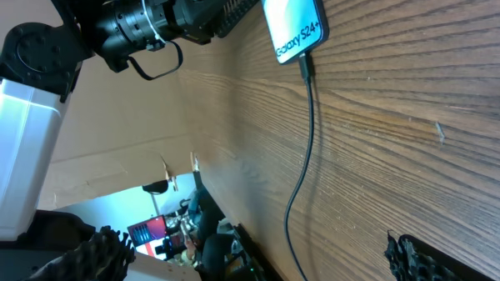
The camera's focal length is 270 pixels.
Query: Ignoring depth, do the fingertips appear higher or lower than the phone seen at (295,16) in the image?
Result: Lower
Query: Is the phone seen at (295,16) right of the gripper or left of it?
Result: Right
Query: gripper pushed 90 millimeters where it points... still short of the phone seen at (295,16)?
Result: Yes
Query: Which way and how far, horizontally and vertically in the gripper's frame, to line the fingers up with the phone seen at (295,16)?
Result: Right 27 millimeters and up 78 millimeters
